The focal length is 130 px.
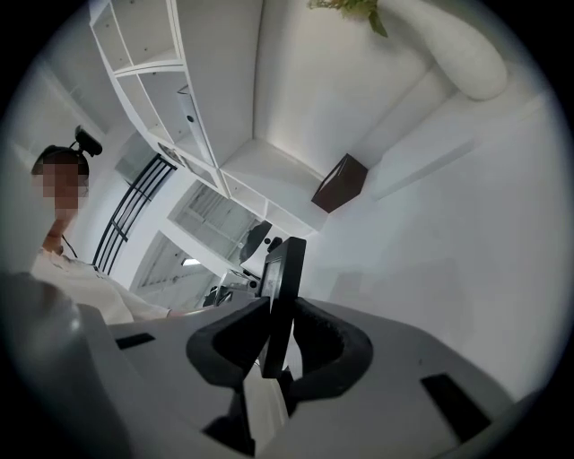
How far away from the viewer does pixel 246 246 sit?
112.2 centimetres

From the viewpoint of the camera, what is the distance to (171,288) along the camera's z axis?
106.99 inches

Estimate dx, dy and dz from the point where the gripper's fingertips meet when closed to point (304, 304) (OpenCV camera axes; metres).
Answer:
(0.022, 0.003, -0.012)

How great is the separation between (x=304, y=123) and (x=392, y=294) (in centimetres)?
54.1

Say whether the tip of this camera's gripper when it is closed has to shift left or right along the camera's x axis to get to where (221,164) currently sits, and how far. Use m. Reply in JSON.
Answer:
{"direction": "left", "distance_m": 0.262}

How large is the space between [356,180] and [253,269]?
1.034 meters

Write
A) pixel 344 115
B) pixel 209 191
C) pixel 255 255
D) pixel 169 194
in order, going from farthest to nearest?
pixel 209 191, pixel 169 194, pixel 255 255, pixel 344 115

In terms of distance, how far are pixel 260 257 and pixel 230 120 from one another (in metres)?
0.932

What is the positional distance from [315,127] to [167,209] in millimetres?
2315

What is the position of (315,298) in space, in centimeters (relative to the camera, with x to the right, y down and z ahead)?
(7.1, 15.6, 28.9)

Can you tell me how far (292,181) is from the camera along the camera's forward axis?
0.571 meters

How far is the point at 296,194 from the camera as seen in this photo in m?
0.561

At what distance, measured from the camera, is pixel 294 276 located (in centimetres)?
10.4

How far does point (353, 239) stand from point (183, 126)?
2.835ft

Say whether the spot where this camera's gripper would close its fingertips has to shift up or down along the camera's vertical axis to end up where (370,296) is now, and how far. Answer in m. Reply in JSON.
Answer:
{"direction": "down", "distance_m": 0.041}

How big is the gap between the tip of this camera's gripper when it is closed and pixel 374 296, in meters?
0.146

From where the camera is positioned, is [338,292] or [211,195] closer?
[338,292]

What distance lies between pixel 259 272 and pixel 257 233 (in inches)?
13.12

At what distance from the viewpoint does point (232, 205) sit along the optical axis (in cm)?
400.8

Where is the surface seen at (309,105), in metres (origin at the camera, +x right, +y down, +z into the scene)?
(0.081, -0.400, 0.336)

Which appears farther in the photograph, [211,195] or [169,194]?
[211,195]

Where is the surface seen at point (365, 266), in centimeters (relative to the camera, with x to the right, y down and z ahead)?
(13.8, 6.2, 20.7)

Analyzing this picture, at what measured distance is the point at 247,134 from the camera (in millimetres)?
527

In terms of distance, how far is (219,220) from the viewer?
3.774 metres

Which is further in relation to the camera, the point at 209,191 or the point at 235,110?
the point at 209,191

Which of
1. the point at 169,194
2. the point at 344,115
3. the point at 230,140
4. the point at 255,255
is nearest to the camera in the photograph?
the point at 344,115

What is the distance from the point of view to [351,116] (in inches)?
11.90
